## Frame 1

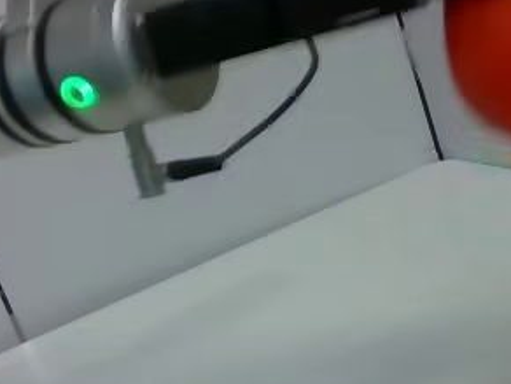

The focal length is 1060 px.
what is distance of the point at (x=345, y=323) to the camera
about 66.6cm
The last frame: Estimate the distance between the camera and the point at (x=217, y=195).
about 90.6cm
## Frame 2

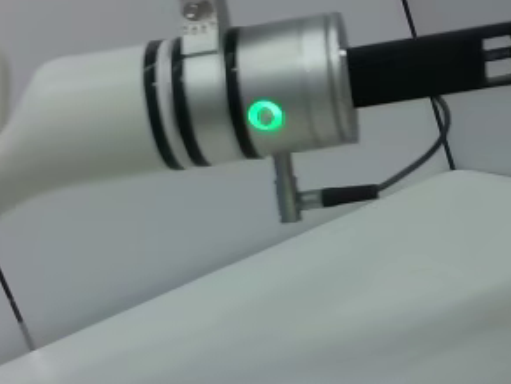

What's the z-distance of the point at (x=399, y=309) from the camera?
about 67.6cm
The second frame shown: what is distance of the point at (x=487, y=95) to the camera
about 86.0cm
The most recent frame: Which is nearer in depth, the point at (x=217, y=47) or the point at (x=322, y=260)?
the point at (x=217, y=47)
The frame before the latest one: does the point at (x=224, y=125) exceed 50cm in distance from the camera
yep
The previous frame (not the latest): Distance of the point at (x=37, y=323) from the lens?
about 87.7cm
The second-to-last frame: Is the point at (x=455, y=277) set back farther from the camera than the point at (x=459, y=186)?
nope
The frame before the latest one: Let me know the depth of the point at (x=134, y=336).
about 77.5cm
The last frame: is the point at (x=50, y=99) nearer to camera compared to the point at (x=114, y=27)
yep
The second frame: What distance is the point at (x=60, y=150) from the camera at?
about 44.0cm
